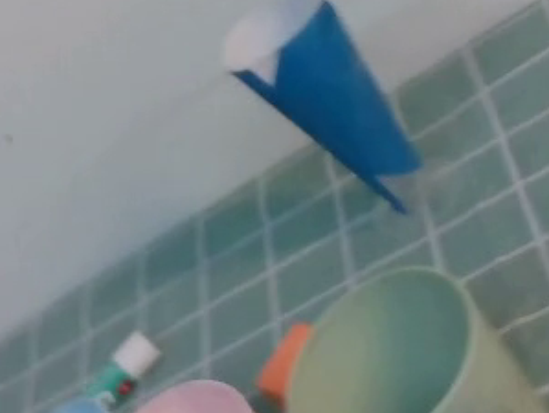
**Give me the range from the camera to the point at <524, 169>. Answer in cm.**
51.6 centimeters

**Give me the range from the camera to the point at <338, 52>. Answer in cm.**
48.3 centimeters

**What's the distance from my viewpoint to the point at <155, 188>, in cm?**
66.0 centimeters

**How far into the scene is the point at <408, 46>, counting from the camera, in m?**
0.607 meters

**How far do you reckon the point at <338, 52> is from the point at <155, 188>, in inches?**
8.3 inches

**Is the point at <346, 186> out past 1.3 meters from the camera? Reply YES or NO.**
NO

